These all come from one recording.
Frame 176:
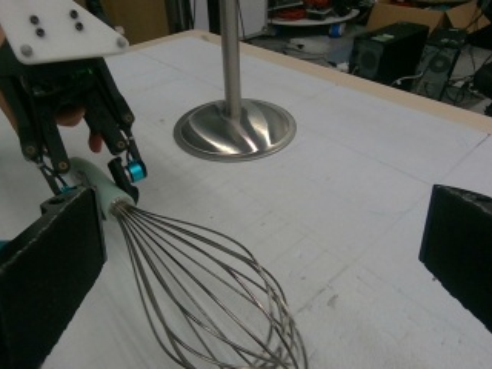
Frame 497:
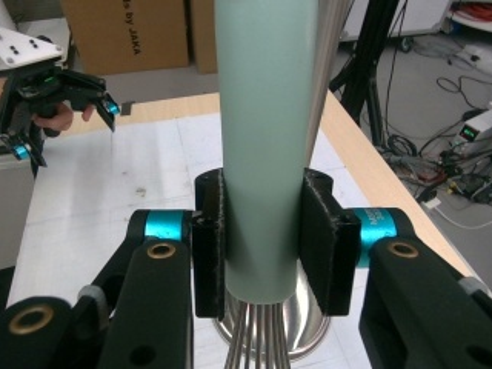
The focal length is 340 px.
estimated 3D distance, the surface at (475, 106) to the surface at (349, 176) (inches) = 67.0
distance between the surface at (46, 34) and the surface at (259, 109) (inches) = 102.4
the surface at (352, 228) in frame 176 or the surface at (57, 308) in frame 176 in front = surface at (57, 308) in frame 176
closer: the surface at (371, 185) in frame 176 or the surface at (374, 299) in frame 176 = surface at (374, 299) in frame 176
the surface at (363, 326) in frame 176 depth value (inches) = 8.3
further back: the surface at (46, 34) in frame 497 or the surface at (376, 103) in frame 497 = surface at (46, 34) in frame 497
